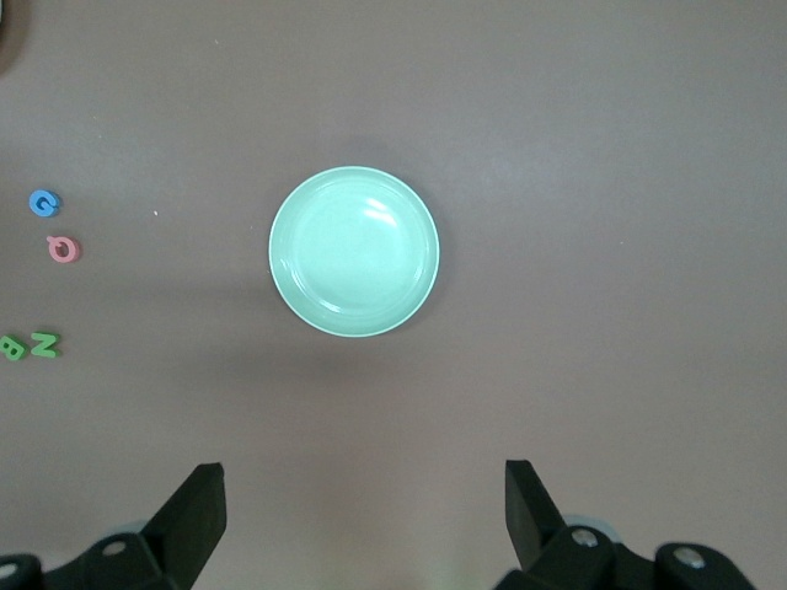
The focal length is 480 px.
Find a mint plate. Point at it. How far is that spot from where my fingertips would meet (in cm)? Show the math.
Where the fingertips would meet: at (365, 470), depth ≈ 16.4 cm
Mint plate: at (354, 251), depth ≈ 57.2 cm
Ahead = object depth − fingertip depth = 57.2 − 16.4 = 40.8 cm
Right of the fingertips ≈ -3.9 cm
Down from the fingertips ≈ -11.4 cm
Straight-line distance = √(ahead² + right² + down²) = √(40.8² + (-3.9)² + (-11.4)²) = 42.5 cm
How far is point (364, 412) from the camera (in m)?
0.609
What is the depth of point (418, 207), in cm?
54.9
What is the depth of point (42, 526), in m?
0.650
